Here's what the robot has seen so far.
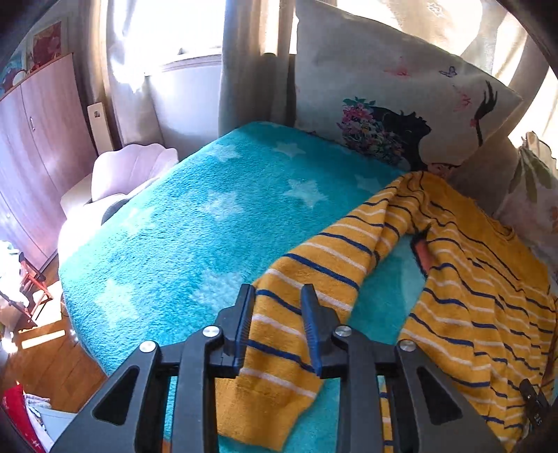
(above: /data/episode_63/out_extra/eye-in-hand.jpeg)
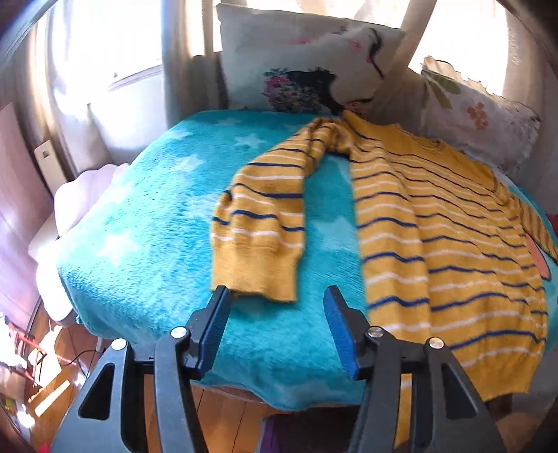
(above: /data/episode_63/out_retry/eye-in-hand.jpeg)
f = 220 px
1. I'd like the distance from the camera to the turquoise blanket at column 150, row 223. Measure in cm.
Roughly 21.3 centimeters.
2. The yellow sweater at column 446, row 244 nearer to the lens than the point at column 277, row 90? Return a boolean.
True
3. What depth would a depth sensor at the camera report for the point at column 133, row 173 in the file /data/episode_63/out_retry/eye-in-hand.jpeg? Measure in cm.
Roughly 28.4 centimeters.
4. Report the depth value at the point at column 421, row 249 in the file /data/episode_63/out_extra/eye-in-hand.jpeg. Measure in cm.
Roughly 23.0 centimeters.
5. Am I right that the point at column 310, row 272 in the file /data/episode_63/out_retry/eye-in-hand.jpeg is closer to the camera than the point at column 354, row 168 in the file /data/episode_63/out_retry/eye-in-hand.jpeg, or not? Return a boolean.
True
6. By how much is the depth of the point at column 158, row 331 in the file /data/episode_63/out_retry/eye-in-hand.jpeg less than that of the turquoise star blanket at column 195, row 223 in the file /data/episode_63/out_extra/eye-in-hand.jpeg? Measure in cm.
9.6 centimeters.
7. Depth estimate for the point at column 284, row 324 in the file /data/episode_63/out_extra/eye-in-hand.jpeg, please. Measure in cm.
Roughly 15.0 centimeters.
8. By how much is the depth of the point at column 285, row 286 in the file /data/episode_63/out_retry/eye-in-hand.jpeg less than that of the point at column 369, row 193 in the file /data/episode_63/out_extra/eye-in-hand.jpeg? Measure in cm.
13.2 centimeters.
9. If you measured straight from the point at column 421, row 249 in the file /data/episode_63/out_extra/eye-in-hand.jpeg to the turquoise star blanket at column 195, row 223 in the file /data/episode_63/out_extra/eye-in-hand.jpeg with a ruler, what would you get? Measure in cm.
Roughly 28.2 centimeters.
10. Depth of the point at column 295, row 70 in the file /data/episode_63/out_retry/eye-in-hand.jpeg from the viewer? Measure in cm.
Roughly 32.4 centimeters.
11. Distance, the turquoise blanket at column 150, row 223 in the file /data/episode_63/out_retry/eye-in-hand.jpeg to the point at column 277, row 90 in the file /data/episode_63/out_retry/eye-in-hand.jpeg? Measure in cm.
Roughly 36.2 centimeters.
